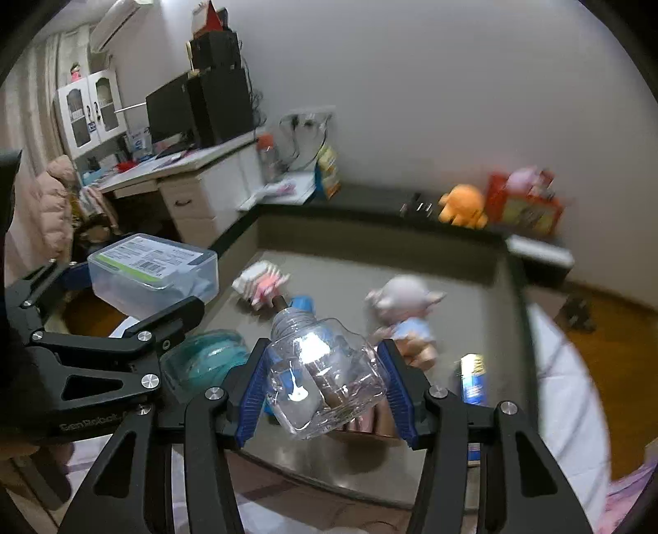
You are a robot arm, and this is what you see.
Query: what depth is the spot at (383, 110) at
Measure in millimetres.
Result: Approx. 909 millimetres
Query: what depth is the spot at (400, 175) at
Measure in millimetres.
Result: Approx. 1097 millimetres
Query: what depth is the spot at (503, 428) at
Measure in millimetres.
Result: Approx. 51 millimetres
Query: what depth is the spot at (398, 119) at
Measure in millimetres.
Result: Approx. 914 millimetres
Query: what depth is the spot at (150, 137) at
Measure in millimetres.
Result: Approx. 1363 millimetres
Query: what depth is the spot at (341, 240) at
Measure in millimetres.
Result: Approx. 273 millimetres
